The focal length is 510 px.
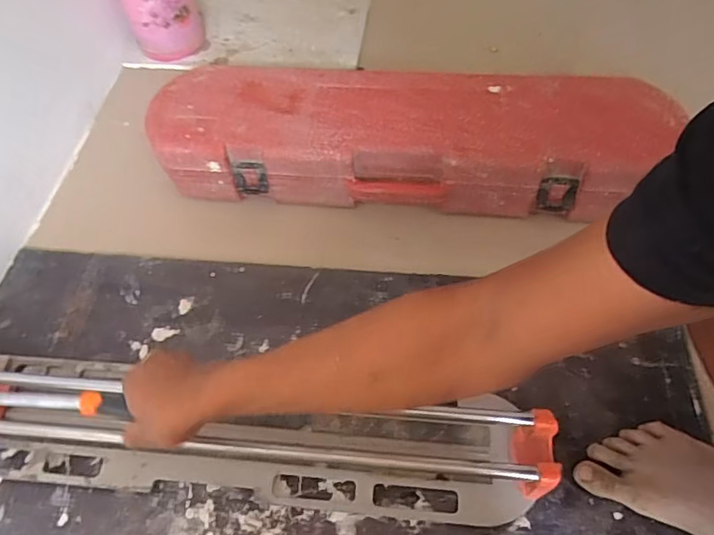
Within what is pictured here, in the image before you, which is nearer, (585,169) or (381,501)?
(381,501)

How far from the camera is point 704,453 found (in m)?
0.575

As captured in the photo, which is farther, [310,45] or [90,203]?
[310,45]

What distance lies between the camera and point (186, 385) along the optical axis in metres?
0.436

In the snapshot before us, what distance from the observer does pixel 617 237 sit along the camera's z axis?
0.313 m

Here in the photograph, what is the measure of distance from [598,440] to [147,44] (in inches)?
41.20

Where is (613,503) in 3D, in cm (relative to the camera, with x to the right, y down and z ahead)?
(28.6, 26.3, 56.7)

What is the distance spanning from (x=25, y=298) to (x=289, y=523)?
1.696 ft

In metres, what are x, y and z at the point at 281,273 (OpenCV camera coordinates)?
(-0.111, 0.009, 0.751)

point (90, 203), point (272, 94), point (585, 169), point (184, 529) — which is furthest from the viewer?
point (90, 203)

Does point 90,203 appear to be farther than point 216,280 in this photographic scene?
Yes

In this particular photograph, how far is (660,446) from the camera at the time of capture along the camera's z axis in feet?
1.918

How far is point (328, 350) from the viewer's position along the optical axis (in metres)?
0.411

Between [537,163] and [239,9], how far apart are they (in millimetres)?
797

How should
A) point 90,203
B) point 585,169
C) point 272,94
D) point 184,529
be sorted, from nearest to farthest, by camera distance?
point 184,529 < point 585,169 < point 272,94 < point 90,203

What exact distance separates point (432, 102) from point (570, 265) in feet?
1.634

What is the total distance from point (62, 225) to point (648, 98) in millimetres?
942

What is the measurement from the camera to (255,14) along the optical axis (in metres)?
1.141

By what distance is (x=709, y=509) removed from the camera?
1.697 feet

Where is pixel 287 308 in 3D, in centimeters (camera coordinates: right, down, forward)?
(-9.9, 5.8, 72.9)

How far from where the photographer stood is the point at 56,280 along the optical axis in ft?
2.542

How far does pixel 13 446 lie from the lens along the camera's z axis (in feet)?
2.059

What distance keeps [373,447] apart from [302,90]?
1.770 ft
